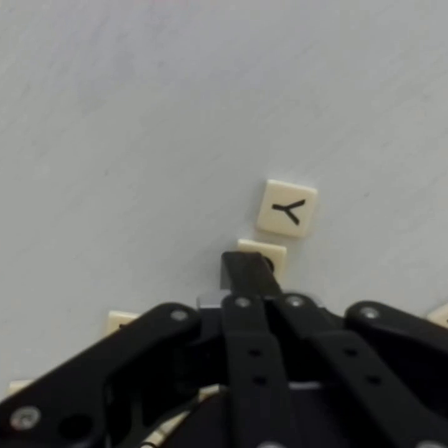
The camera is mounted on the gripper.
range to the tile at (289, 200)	17 centimeters
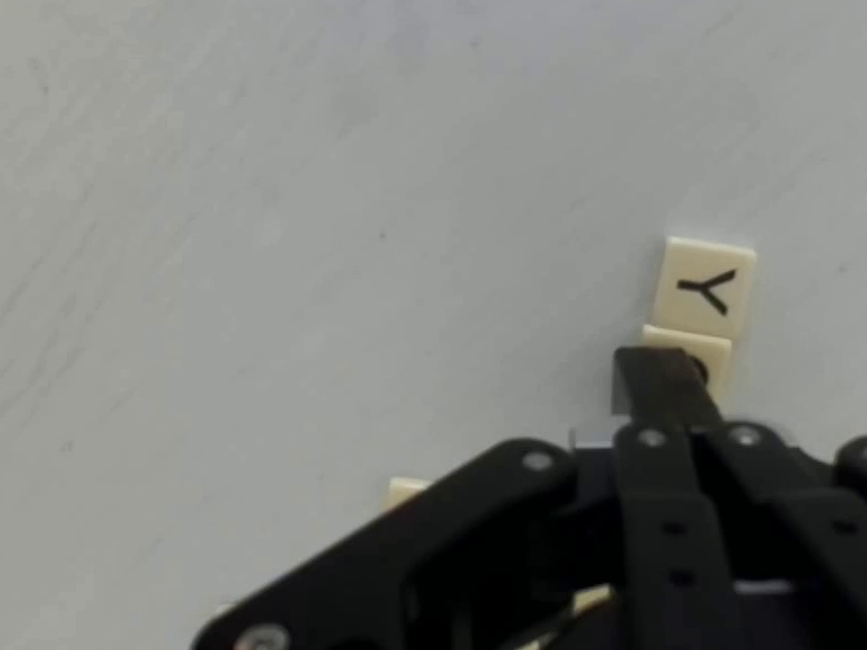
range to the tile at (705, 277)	17 centimeters
